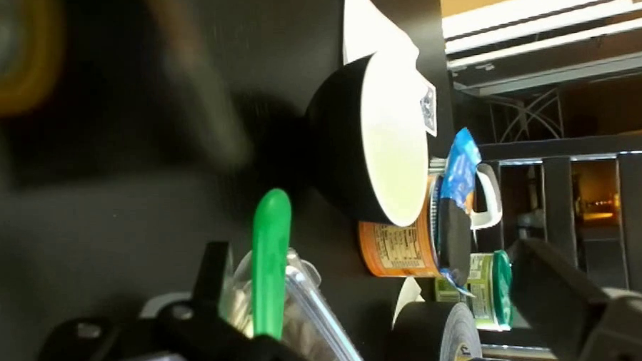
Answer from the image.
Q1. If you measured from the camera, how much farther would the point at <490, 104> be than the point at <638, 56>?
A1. 43.6 in

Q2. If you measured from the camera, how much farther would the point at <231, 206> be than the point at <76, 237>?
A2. 3.5 in

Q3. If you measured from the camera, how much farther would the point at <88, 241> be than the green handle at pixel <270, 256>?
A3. 1.3 in

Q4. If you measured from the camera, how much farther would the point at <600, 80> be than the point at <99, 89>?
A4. 183.8 in

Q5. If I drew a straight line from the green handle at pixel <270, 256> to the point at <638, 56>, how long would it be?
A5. 196.0 in

